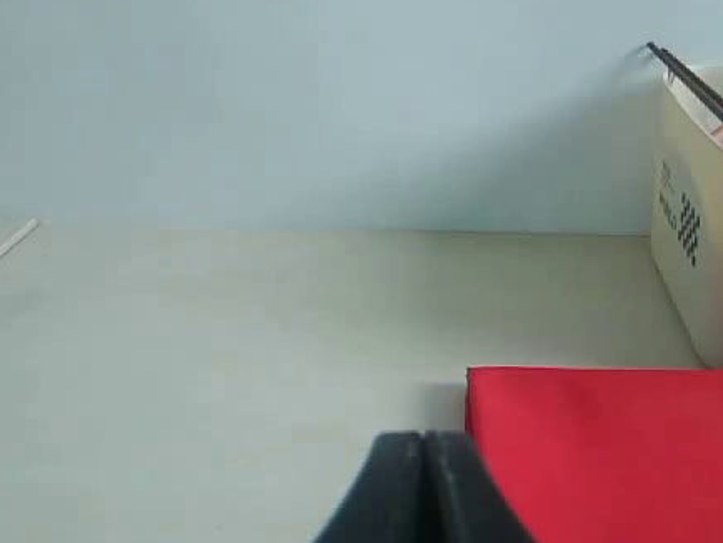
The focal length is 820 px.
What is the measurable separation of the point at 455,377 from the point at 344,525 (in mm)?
413

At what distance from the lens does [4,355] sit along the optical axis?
0.541 metres

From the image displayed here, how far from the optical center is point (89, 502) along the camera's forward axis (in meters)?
0.415

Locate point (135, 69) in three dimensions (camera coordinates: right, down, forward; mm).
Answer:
(-174, -157, 654)

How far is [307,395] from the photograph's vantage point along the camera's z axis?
0.487m

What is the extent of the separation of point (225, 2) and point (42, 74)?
0.162m

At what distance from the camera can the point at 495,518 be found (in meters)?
0.090

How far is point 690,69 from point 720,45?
0.085 ft

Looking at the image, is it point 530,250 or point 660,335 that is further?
point 530,250

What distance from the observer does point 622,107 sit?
2.030 ft

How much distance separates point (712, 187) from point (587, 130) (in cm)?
18.3

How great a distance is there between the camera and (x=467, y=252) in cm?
65.4

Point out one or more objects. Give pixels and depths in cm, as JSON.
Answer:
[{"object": "pale table", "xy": [175, 393], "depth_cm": 49.5}]

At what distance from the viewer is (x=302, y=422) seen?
0.464 metres

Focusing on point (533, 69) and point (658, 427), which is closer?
point (658, 427)

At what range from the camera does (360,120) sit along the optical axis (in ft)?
2.136

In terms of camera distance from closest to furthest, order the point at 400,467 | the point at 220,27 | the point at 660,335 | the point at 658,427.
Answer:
the point at 400,467
the point at 658,427
the point at 660,335
the point at 220,27

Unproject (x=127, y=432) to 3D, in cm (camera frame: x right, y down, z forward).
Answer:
(-12.8, 8.9, 46.4)
